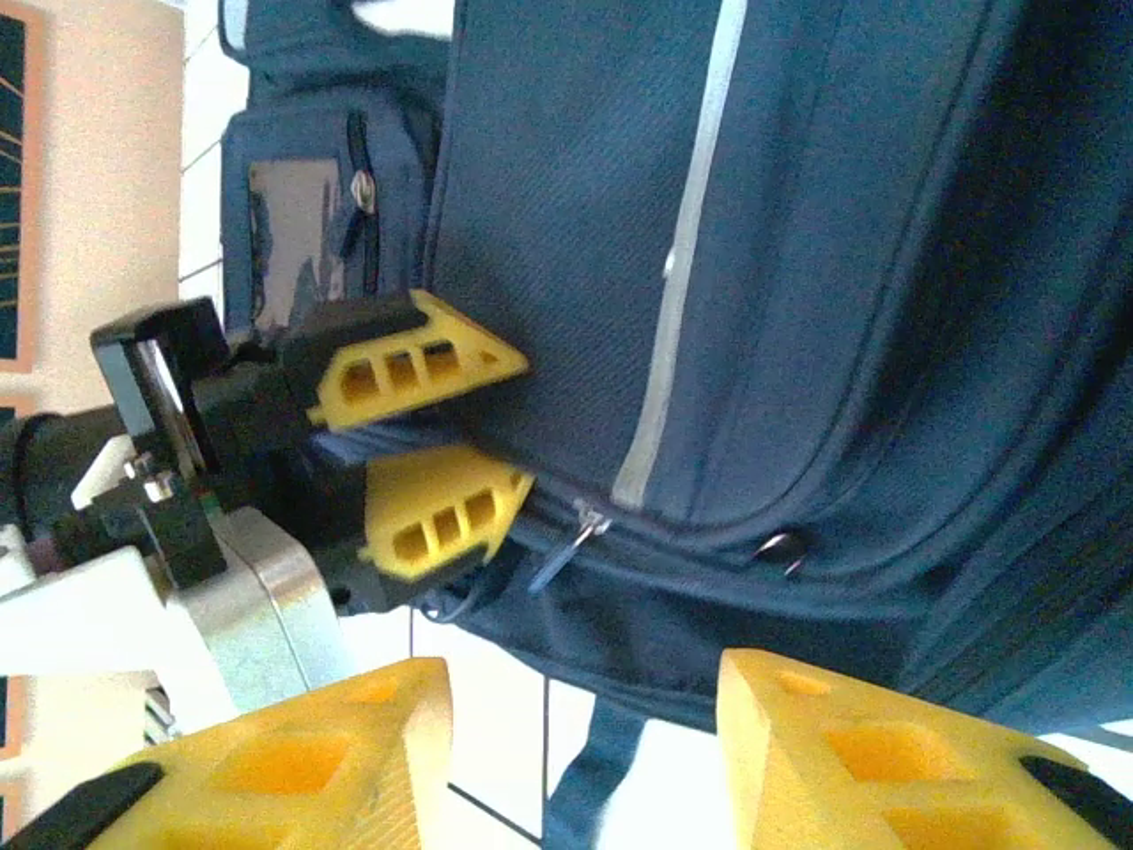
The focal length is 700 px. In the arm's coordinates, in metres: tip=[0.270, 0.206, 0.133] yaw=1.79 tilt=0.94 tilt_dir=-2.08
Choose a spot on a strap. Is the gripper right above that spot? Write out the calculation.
Strap: at (572, 815)
Going straight down, the gripper lands at: (889, 606)
Gap right in the picture ≈ -0.131 m
Gap up in the picture ≈ -0.091 m
Picture right, in the arm's axes = (cos(yaw), sin(yaw)) = (cos(1.79), sin(1.79)) = (-0.217, 0.976)
Picture up, in the arm's axes = (-sin(yaw), cos(yaw)) = (-0.976, -0.217)
Move = gap right × picture right + gap up × picture up = -0.131 × (-0.217, 0.976) + (-0.091) × (-0.976, -0.217) = (0.117, -0.108) m
Target = tip + move = (0.270, 0.206) + (0.117, -0.108) = (0.387, 0.098) m
Length of the move = √(0.117² + (-0.108)²) = 0.159 m
Lined up (within 0.02 m)? 0.159 ≥ 0.02, so no
